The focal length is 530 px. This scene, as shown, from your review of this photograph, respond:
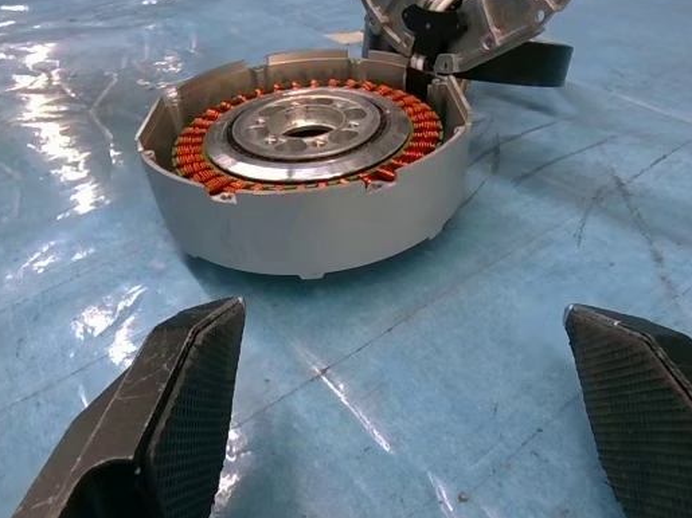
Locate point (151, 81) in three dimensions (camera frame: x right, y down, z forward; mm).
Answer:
(-100, -91, 268)

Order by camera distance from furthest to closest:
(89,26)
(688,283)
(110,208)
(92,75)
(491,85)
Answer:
(89,26)
(92,75)
(491,85)
(110,208)
(688,283)

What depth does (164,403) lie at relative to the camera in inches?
2.62

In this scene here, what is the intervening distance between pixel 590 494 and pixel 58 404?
11.2 centimetres

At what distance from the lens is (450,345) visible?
4.78 inches

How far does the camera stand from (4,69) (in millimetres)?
304

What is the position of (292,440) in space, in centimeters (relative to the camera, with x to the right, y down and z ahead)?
(-1.1, 3.7, 10.6)

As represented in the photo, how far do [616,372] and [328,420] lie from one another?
0.06 metres

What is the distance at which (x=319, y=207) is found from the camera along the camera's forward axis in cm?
11.6

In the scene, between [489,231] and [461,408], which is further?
[489,231]

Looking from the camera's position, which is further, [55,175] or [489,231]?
[55,175]

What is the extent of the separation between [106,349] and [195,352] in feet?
0.22

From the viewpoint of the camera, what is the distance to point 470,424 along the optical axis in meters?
0.11

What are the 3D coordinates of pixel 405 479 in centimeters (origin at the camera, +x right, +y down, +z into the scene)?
(1.1, 4.1, 9.8)

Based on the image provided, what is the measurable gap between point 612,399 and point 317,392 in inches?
2.28

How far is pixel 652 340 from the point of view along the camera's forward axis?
0.255ft

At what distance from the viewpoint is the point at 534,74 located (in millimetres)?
201

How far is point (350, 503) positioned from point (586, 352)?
5.1 centimetres

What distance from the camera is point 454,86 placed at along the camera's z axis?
15.4 cm

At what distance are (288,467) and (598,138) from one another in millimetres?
153

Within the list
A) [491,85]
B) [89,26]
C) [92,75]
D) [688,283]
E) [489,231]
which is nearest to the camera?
[688,283]

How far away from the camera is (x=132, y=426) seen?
0.06m
